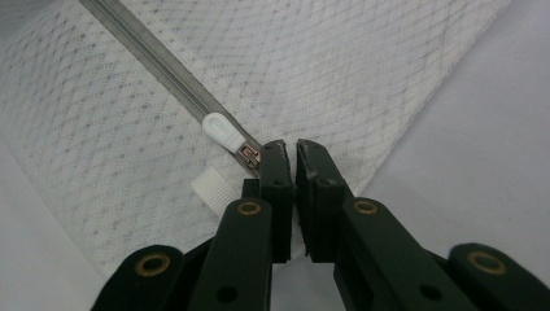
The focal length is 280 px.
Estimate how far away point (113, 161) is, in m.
0.115
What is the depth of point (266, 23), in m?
0.146
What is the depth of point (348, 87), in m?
0.125
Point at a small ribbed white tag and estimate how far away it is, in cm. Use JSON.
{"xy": [210, 187], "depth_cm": 10.2}
